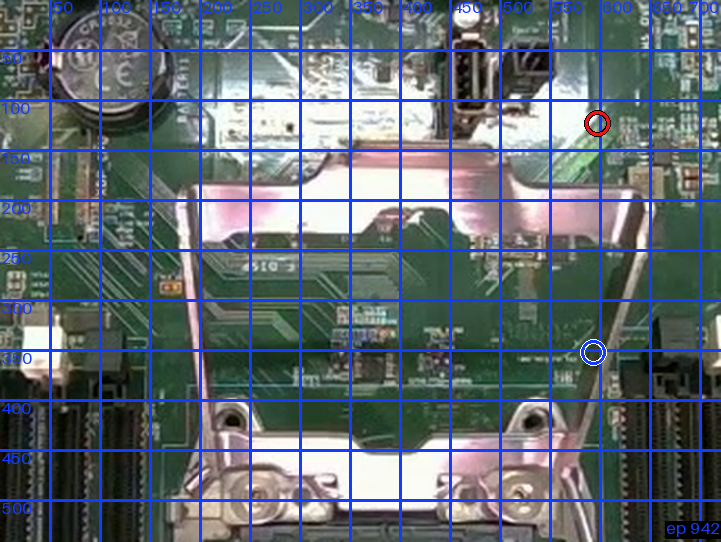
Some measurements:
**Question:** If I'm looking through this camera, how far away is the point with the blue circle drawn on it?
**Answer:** 163 mm

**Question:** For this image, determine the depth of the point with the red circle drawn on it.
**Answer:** 170 mm

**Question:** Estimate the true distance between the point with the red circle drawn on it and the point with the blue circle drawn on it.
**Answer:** 44 mm

